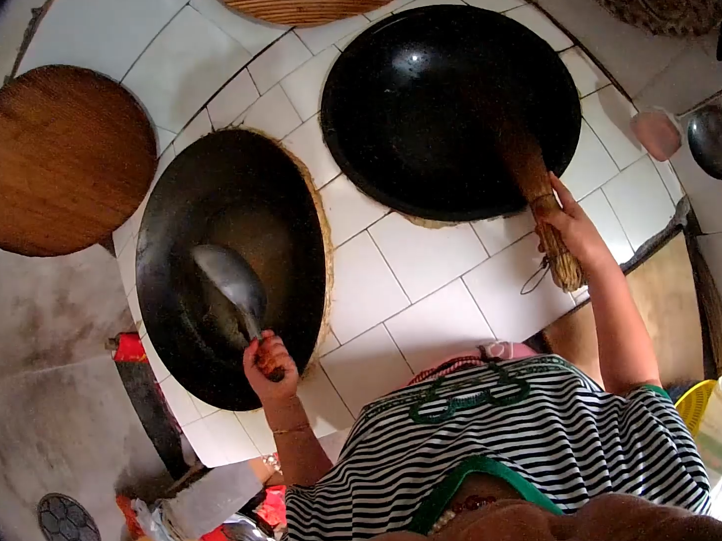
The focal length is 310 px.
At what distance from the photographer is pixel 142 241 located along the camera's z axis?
0.713 meters

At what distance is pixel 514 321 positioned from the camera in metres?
0.449

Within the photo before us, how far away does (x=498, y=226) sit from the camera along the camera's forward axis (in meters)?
0.456

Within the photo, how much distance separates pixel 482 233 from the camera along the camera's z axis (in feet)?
1.518

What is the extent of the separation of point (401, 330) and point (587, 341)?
327 mm

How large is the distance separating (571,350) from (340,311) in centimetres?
40.9

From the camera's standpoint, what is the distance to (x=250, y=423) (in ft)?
2.083

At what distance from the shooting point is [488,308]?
462 millimetres

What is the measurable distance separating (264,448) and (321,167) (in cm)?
64.7

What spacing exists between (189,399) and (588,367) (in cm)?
94.0

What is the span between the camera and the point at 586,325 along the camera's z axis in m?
0.395

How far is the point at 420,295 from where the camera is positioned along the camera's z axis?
495 mm

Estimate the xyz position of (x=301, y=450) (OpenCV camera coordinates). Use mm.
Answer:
(-100, 286, 420)

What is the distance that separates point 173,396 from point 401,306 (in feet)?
2.378

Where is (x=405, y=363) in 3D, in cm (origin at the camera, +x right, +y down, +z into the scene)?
(7.6, 16.2, 51.2)

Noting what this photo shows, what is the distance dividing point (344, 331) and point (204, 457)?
2.149ft

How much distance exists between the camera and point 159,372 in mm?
722

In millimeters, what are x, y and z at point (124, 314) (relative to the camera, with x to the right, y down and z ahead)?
(-1490, 266, 1471)
